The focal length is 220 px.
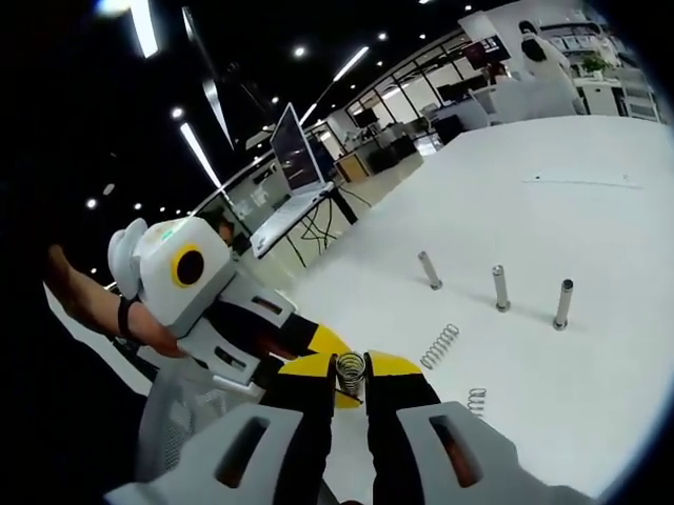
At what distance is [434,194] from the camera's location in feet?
1.72

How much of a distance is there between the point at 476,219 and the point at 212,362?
0.41 meters

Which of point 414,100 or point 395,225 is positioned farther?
point 414,100

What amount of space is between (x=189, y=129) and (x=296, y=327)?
3495 mm

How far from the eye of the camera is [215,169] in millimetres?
4483

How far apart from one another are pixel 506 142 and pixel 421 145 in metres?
4.47

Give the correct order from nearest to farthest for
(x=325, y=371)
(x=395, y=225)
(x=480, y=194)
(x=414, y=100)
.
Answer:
(x=325, y=371) → (x=480, y=194) → (x=395, y=225) → (x=414, y=100)

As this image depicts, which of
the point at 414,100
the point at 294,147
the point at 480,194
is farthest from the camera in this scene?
the point at 414,100

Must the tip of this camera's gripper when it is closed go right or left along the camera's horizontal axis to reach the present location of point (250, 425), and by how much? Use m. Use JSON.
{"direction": "left", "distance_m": 0.033}

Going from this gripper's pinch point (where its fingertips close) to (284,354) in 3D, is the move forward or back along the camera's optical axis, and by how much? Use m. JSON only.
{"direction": "forward", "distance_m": 0.040}

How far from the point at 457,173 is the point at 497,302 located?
46.8cm

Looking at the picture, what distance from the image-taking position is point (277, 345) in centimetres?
15.9

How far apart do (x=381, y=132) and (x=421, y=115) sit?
1.19 metres

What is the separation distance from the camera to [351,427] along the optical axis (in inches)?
7.38

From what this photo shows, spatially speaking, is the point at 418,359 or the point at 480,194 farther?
the point at 480,194

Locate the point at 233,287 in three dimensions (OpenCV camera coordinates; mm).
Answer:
(-89, 24, 159)

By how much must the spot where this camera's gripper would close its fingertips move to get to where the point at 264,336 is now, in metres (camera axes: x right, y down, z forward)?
(-0.067, -0.001, 0.031)

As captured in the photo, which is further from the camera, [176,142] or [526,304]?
[176,142]

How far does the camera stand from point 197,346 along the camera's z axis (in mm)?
121

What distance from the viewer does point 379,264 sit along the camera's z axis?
1.376 ft

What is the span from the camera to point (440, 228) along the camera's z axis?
0.39 metres

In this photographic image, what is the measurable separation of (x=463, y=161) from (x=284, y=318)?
69.6cm

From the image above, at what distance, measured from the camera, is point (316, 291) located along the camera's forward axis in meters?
0.47

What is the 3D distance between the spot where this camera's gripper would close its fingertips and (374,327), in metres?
0.18

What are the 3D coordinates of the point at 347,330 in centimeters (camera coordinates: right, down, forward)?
(0.1, 11.1, 32.4)

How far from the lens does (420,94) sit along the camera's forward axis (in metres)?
4.24

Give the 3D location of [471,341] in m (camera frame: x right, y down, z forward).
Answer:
(0.130, 0.088, 0.195)
